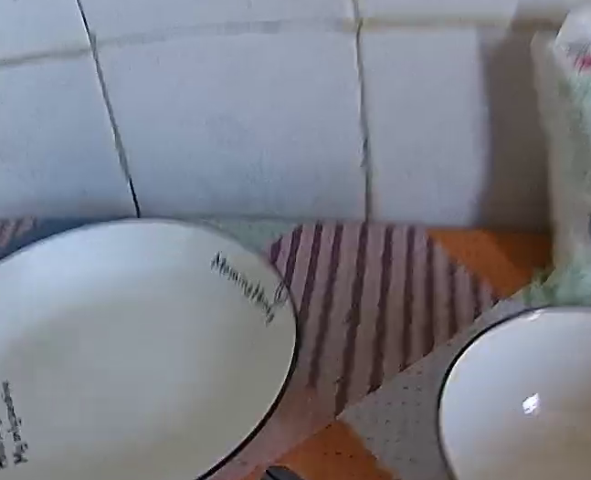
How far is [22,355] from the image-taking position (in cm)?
34.9

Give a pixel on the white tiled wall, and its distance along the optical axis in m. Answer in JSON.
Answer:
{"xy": [216, 108], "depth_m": 0.398}

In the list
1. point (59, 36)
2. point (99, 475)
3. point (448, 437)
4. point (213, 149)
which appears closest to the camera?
point (448, 437)

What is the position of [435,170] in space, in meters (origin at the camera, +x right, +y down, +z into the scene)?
(0.085, -0.042, 0.402)

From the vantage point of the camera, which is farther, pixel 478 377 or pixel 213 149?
pixel 213 149

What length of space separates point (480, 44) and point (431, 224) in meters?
0.121

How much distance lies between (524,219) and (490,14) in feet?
0.425

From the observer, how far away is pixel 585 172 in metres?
0.327

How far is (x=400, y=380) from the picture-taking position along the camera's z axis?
0.325m

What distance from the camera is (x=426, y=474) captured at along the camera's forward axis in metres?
0.282

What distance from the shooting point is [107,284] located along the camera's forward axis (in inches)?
14.84

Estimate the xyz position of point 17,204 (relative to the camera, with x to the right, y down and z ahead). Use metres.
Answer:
(-0.198, -0.028, 0.461)

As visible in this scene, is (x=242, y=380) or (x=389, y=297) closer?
(x=242, y=380)

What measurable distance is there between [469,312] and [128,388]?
0.185 metres

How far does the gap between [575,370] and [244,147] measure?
0.234m

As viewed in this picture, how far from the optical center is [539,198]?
399mm

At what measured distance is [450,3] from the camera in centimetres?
34.0

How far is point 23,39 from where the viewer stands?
15.01 inches
